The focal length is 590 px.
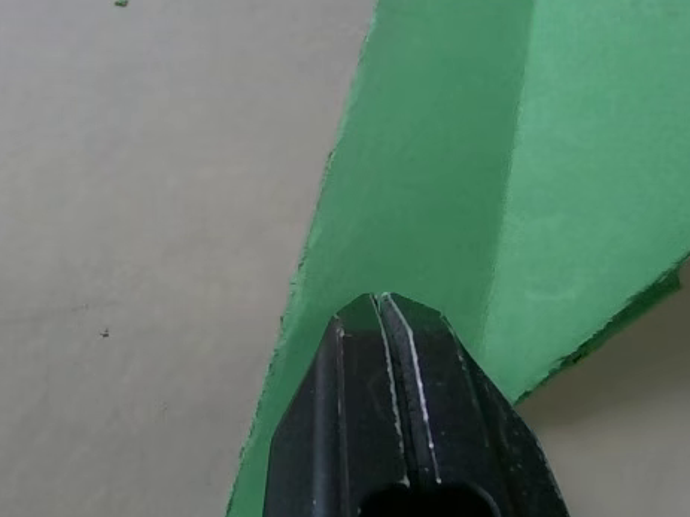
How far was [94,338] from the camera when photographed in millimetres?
98

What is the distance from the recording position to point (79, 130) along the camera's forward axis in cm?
12.0

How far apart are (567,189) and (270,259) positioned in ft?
0.189

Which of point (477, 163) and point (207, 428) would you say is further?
point (477, 163)

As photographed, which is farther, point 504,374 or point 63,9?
point 63,9

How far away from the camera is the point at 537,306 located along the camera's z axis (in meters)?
0.101

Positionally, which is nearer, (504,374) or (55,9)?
(504,374)

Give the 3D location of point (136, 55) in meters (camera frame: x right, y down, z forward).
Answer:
(-0.047, -0.046, 0.132)

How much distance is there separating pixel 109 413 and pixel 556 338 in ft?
0.240

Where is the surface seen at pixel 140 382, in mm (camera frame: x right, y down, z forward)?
(-33, 20, 95)

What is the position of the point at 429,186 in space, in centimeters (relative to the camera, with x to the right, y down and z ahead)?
(1.6, -1.4, 11.5)

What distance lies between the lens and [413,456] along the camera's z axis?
61mm

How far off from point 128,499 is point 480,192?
0.270 ft

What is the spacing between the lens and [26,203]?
11.0 centimetres

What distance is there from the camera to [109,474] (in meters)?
0.086

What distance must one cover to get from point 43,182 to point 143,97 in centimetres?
2.8

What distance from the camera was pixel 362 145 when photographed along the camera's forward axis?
0.119 meters

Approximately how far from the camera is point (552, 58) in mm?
132

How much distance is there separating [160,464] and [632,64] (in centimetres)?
11.6

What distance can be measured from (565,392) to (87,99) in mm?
112

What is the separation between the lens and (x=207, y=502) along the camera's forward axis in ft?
0.279
